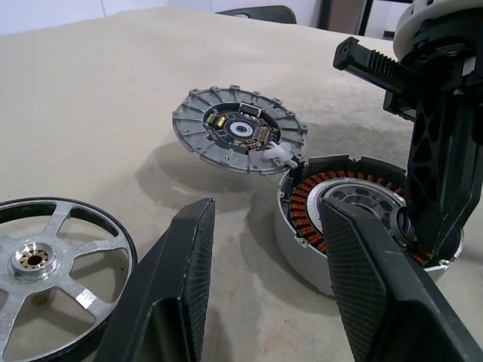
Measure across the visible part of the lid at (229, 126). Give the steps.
Actual size: about 8.3 cm
Opposite edges: (175, 111), (302, 148)
Apparent size = sqrt((302 - 175)^2 + (148 - 111)^2) = 132 px
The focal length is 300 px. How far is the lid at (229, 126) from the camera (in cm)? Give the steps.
Distance from the camera = focal length * actual size / apparent size = 300 * 8.3 / 132 = 18.9 cm
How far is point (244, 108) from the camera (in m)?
0.205
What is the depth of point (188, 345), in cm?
6.7
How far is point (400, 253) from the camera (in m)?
0.066
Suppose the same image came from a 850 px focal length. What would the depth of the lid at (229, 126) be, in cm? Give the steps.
Distance from the camera = focal length * actual size / apparent size = 850 * 8.3 / 132 = 53.4 cm
